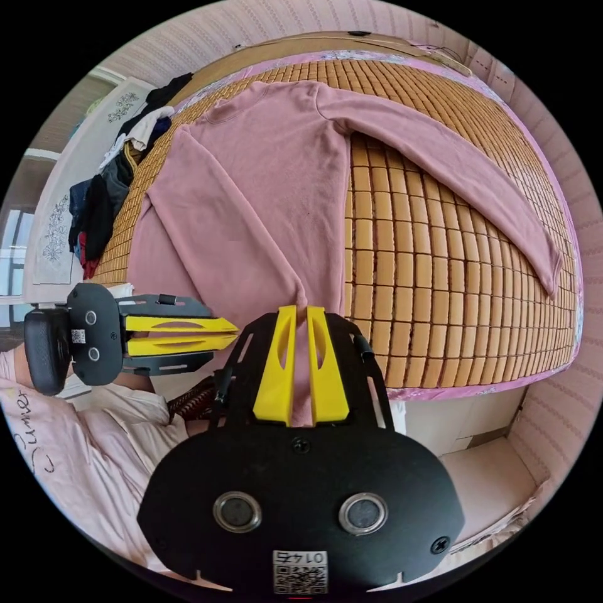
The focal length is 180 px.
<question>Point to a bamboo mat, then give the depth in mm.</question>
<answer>439,283, 161 millimetres</answer>
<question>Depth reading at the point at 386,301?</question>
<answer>approximately 177 millimetres</answer>
